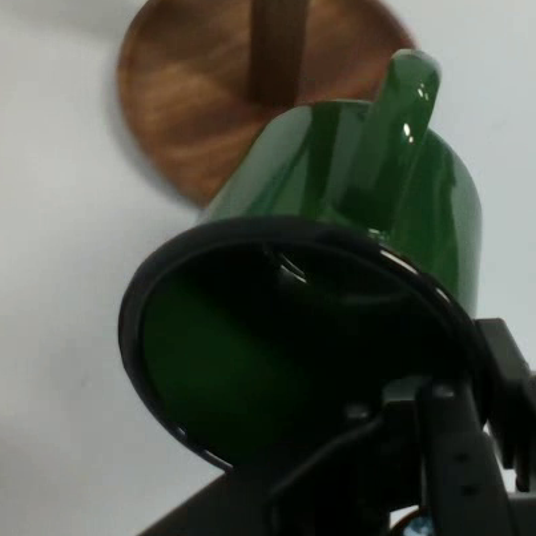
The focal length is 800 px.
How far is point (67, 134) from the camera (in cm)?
36.9
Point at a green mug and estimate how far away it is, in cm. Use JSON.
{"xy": [319, 286], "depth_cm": 24.4}
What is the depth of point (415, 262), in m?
0.167
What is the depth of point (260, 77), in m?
0.349
